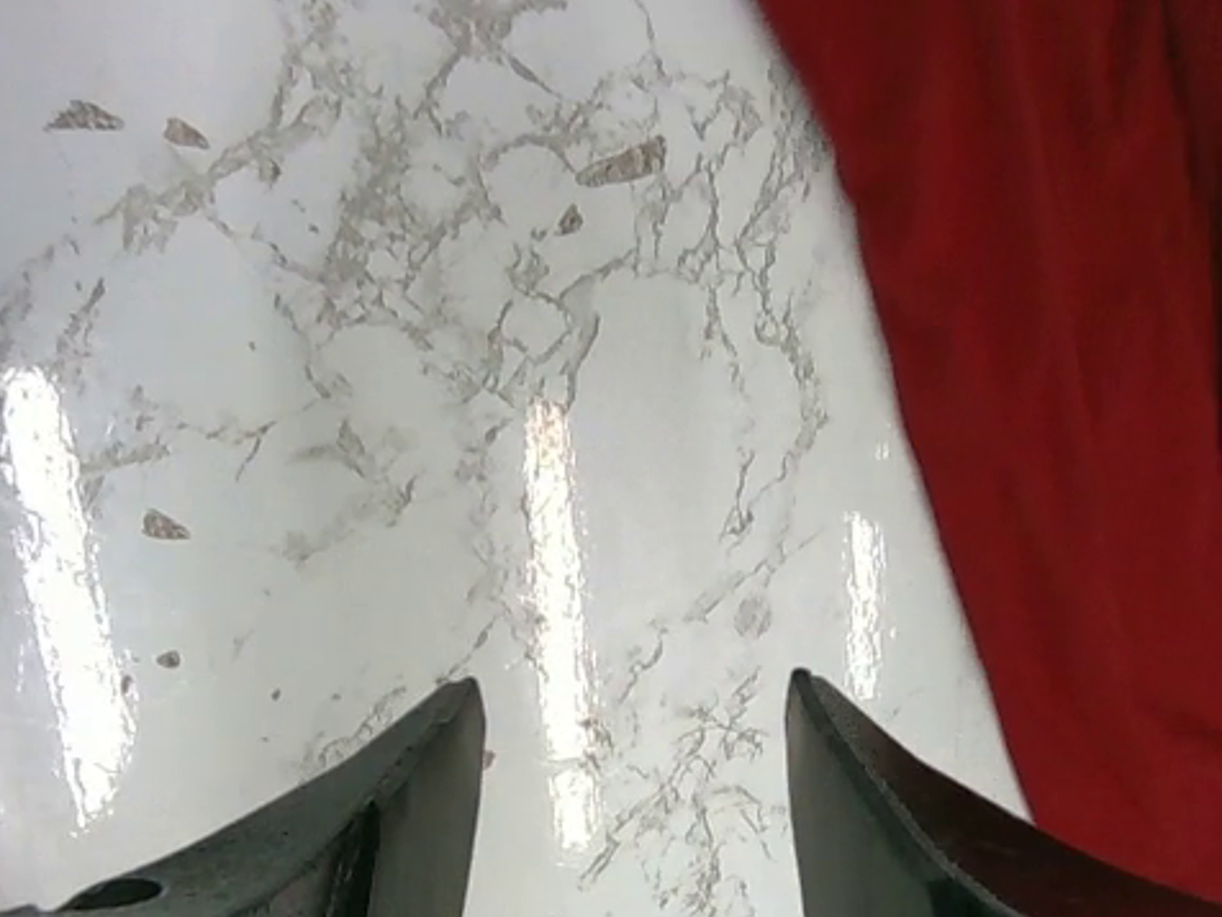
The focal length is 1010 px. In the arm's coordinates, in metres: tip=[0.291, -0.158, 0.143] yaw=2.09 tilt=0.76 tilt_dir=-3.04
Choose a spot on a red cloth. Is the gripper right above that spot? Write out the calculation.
Red cloth: at (1130, 181)
Going straight down, the gripper lands at: (457, 558)
Gap right in the picture ≈ 0.216 m
Gap up in the picture ≈ 0.107 m
Picture right, in the arm's axes = (cos(yaw), sin(yaw)) = (cos(2.09), sin(2.09)) = (-0.496, 0.868)
Picture up, in the arm's axes = (-sin(yaw), cos(yaw)) = (-0.868, -0.496)
Move = gap right × picture right + gap up × picture up = 0.216 × (-0.496, 0.868) + 0.107 × (-0.868, -0.496) = (-0.200, 0.134) m
New position = tip + move = (0.291, -0.158) + (-0.200, 0.134) = (0.091, -0.024) m
Length of the move = √((-0.200)² + 0.134²) = 0.241 m
Lined up (within 0.02 m)? 0.241 ≥ 0.02, so no
